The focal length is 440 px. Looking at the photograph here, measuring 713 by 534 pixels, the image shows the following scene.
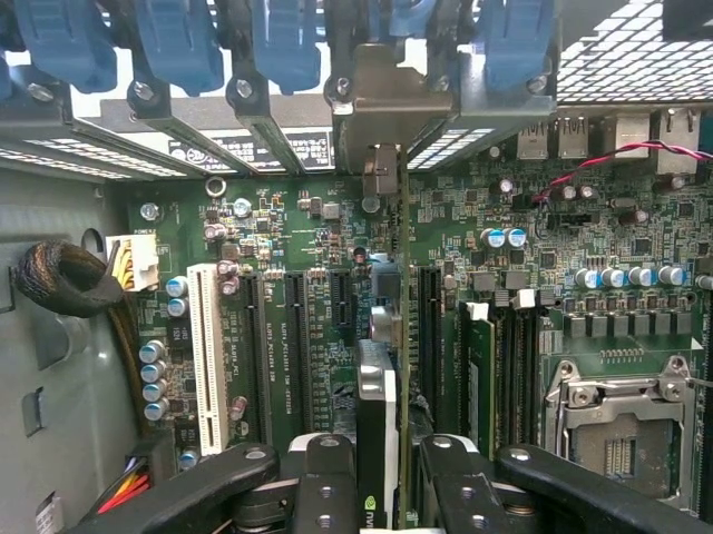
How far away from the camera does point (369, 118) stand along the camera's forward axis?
0.097 metres

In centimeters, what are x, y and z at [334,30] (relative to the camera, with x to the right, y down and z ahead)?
(-0.4, -4.8, 8.6)

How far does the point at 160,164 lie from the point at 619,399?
8.99 inches

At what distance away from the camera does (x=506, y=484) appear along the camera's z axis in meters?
0.094

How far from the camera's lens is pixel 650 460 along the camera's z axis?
21.7cm

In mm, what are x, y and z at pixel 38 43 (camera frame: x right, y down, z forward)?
(-55, -40, 75)

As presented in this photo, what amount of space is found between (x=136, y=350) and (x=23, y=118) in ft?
0.443

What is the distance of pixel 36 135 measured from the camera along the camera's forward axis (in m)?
0.096

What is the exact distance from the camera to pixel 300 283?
20.3cm

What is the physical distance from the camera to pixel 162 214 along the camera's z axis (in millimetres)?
198

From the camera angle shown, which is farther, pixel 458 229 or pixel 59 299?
pixel 458 229

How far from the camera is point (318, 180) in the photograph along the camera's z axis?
0.200m

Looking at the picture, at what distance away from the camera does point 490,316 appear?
0.634ft

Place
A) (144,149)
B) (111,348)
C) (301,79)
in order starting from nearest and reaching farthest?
(301,79), (144,149), (111,348)

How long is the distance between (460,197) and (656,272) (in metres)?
0.102

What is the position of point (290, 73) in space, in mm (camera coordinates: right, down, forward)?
(-12, -37, 82)

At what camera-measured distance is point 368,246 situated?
203mm

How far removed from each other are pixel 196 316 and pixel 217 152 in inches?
3.23

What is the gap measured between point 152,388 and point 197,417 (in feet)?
0.083

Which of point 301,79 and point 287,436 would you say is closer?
point 301,79

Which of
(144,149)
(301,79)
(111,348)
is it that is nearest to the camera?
(301,79)

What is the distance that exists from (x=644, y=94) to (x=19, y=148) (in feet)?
0.645

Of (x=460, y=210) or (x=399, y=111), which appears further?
(x=460, y=210)
